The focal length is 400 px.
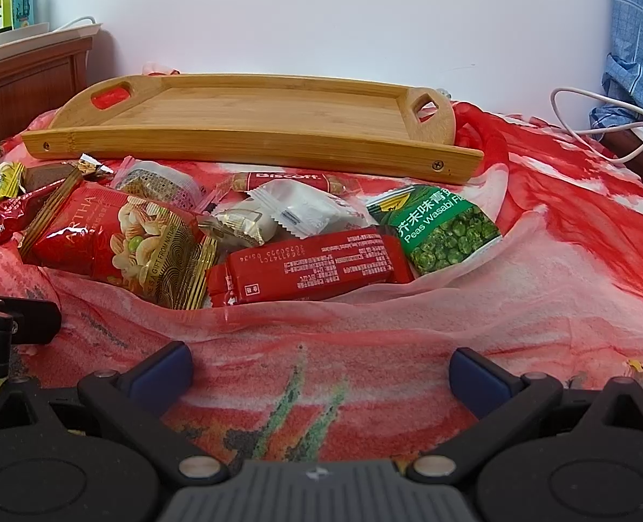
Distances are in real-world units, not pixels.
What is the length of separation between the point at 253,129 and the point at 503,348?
206 millimetres

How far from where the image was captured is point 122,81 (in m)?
0.392

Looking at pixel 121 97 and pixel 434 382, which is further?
pixel 121 97

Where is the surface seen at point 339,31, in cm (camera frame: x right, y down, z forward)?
(3.0, -38.1, 59.2)

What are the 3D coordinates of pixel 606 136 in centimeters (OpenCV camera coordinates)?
(46.1, -20.0, 51.0)

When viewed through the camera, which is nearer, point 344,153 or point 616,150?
point 344,153

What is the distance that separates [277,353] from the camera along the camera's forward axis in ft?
0.485

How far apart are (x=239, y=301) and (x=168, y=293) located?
3.1cm

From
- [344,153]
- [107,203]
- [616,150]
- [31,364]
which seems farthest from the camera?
[616,150]

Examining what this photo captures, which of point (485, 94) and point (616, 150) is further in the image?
point (485, 94)

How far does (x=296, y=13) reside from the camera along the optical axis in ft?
1.903

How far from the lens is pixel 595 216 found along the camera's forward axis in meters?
0.249

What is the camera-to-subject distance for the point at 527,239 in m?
0.205

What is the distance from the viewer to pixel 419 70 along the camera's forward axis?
61.4 cm

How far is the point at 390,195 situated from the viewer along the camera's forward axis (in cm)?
23.1

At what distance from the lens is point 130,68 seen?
65.2 cm

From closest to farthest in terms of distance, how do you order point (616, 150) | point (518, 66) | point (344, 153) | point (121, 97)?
point (344, 153)
point (121, 97)
point (616, 150)
point (518, 66)

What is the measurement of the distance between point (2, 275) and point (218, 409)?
0.148 metres

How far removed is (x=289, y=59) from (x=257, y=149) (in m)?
0.451

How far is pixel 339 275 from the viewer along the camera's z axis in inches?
6.51

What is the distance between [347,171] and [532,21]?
548mm

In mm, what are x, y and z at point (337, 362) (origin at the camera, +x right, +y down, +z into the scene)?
(6, 37, 145)

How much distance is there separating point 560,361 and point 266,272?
5.08 inches
